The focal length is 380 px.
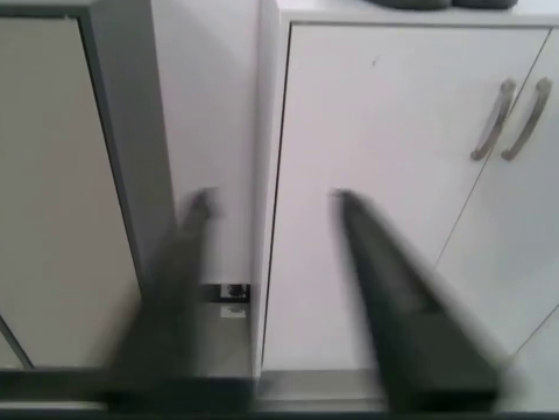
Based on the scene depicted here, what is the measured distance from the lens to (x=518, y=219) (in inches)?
20.06

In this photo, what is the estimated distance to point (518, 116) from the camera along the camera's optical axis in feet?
1.34

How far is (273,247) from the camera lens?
1.706ft

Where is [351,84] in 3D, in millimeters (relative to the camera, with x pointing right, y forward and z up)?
(68, 374, 120)

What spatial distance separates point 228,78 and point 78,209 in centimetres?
31.5

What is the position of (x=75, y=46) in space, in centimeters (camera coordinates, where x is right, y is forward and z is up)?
(-18.1, 32.4, 14.5)

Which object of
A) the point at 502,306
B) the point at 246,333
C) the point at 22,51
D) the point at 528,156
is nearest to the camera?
the point at 22,51

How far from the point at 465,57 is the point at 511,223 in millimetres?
249

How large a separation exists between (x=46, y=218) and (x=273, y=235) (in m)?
0.28

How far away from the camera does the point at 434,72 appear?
37.3 centimetres

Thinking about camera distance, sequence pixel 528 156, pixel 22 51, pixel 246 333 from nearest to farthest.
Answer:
1. pixel 22 51
2. pixel 528 156
3. pixel 246 333

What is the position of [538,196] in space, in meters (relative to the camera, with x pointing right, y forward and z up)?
(0.312, 0.489, 0.016)

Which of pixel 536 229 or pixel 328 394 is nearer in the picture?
pixel 536 229

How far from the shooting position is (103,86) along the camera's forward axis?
348 mm

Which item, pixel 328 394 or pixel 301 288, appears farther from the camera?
pixel 328 394

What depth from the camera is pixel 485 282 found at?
58.8cm

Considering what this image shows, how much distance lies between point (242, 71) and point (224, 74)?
30 mm

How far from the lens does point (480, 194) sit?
0.47 m

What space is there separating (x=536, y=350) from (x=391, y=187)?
485 millimetres

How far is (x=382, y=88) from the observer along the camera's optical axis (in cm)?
37.8

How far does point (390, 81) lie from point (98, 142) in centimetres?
29.8

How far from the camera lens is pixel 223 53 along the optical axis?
582mm
